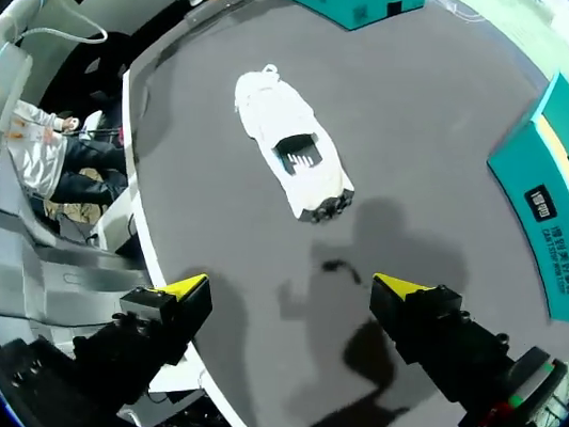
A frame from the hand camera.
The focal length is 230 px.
From the camera's viewpoint, the closer of the surface at (116, 226) and the surface at (372, 19) is the surface at (372, 19).
Looking at the surface at (454, 180) and the surface at (146, 218), the one further back is the surface at (146, 218).
The surface at (189, 66) appears at a camera distance of 49 cm.
The direct distance between the surface at (183, 143) and the surface at (372, 19) works out to 52 cm.
In camera coordinates, the surface at (183, 143) has a depth of 43 cm.
The actual distance between the surface at (146, 218) and the surface at (189, 66) is close to 42 cm.
